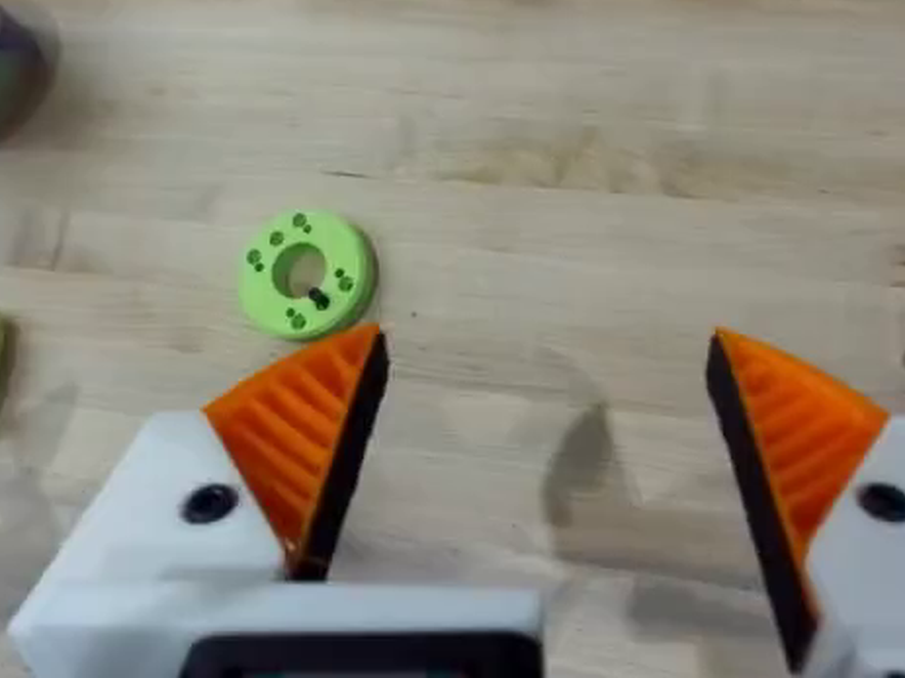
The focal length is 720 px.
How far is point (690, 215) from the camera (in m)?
0.44
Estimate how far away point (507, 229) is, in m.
0.46
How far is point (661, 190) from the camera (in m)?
0.45
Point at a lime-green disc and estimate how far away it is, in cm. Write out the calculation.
Location: (300, 235)
Endpoints: (241, 275), (376, 275)
Size in the image = 376 − 241 = 135 px
Physical size ≈ 9.0 cm
Depth = focal length × physical size / size in the image = 720 × 9.0 / 135 = 48.0 cm
